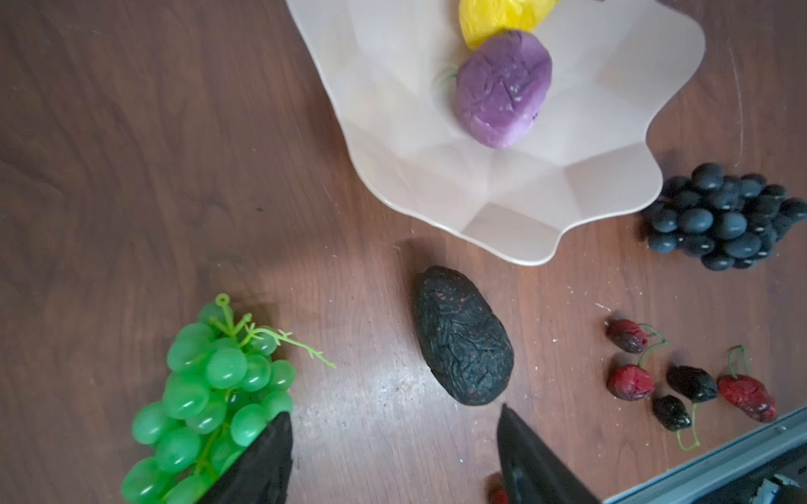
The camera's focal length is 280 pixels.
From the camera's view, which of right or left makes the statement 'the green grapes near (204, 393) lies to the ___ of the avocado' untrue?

Right.

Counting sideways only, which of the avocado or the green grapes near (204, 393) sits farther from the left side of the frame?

The avocado.

